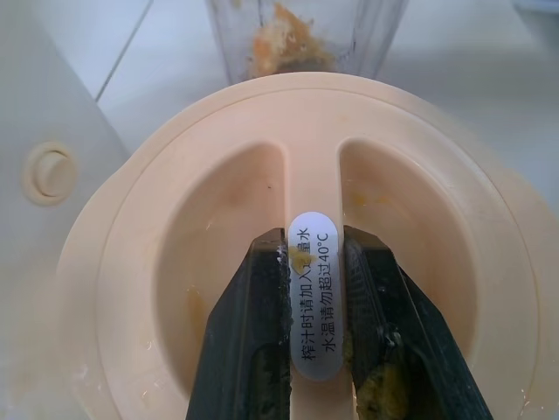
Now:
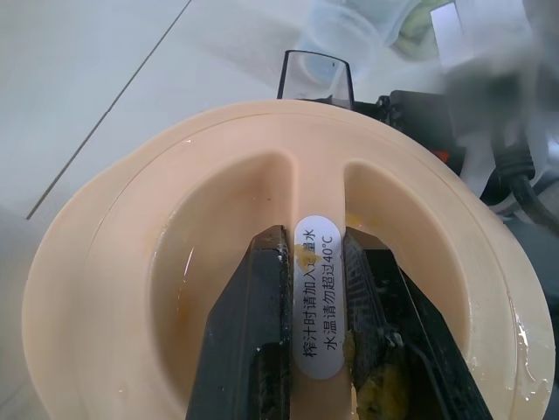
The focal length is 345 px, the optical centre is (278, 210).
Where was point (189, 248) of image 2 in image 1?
moved
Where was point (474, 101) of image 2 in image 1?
out of view
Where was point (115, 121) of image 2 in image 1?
[128, 59]
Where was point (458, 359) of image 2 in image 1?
on the gripper
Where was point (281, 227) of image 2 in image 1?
moved
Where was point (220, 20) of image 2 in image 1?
out of view
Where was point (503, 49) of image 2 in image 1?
out of view
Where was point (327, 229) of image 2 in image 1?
moved
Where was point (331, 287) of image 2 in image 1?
moved
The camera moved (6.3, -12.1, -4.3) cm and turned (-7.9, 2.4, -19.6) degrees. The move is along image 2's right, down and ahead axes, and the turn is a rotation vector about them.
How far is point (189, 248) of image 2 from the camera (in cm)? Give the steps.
Match in image 1: it moved, so can't triangulate
Depth by eye ≈ 10.5 cm
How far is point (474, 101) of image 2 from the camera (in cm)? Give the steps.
Match in image 1: out of view, so can't triangulate
Depth by eye ≈ 12.6 cm
